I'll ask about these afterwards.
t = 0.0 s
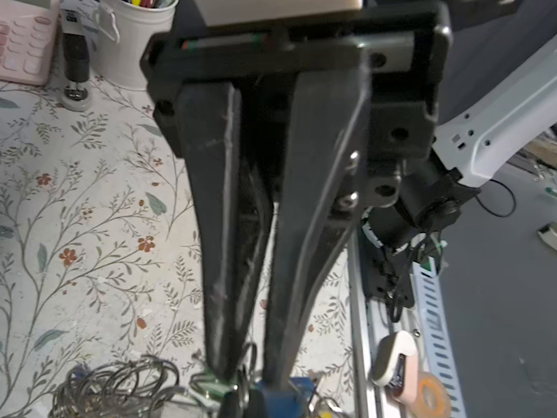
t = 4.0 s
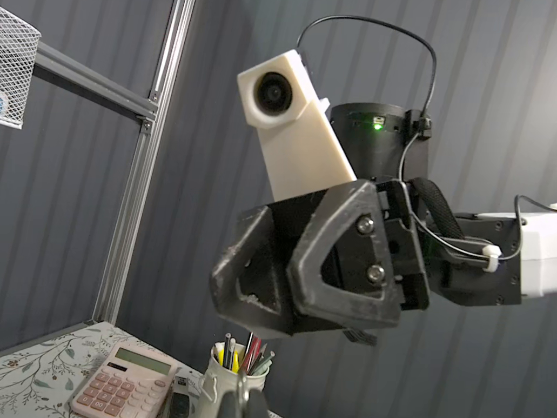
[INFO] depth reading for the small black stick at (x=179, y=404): 501 mm
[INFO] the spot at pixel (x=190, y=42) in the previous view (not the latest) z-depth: 125 mm
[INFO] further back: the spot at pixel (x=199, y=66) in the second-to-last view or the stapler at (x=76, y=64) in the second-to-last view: the stapler at (x=76, y=64) in the second-to-last view
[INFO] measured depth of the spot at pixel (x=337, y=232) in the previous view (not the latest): 135 mm
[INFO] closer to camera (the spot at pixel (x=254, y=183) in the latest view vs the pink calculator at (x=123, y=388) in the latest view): the pink calculator at (x=123, y=388) in the latest view
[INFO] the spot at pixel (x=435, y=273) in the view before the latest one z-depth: 545 mm
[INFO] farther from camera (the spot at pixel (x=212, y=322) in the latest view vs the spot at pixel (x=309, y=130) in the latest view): the spot at pixel (x=212, y=322) in the latest view
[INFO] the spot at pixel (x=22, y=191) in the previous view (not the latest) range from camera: 347 mm
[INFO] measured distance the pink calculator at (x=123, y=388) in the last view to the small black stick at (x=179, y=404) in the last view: 112 mm
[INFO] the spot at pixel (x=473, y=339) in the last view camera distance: 654 mm
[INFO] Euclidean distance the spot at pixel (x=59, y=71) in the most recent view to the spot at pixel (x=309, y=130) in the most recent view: 514 mm
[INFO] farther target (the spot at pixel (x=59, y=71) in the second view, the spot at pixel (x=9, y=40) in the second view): the spot at pixel (x=59, y=71) in the second view
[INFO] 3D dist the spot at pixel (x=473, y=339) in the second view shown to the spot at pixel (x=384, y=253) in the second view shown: 571 mm
